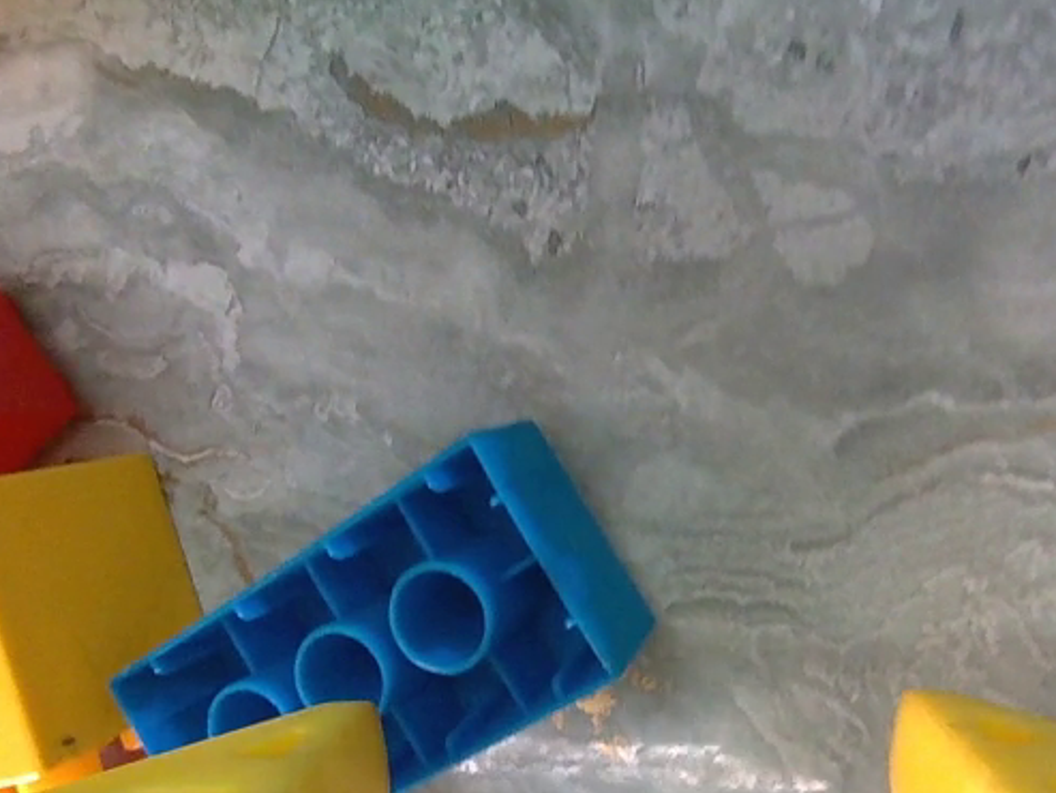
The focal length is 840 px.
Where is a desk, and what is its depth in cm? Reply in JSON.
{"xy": [907, 335], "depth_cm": 10.3}
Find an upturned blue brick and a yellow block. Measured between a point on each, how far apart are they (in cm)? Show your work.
Upturned blue brick: pixel (393, 624), depth ≈ 9.8 cm
Yellow block: pixel (50, 581), depth ≈ 11.1 cm
Gap across the image ≈ 5.0 cm
Depth gap = 11.1 − 9.8 = 1.3 cm
Straight-line distance = √(gap across the image² + depth gap²) = √(5.0² + 1.3²) = 5.2 cm
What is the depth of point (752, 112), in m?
0.105
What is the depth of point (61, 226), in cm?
13.3
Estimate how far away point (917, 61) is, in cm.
9.9
